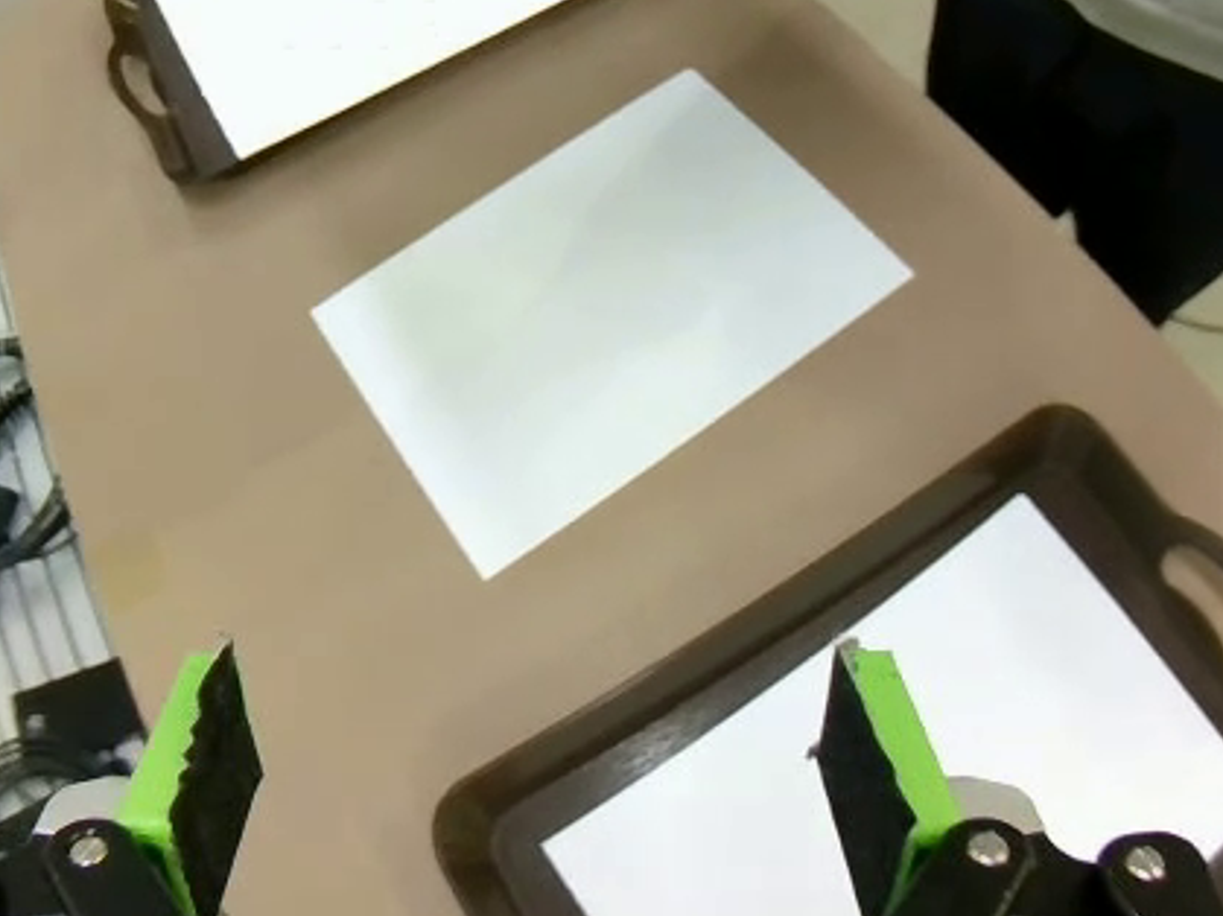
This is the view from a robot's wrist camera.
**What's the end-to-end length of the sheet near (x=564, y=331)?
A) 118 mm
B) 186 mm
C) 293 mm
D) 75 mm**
C

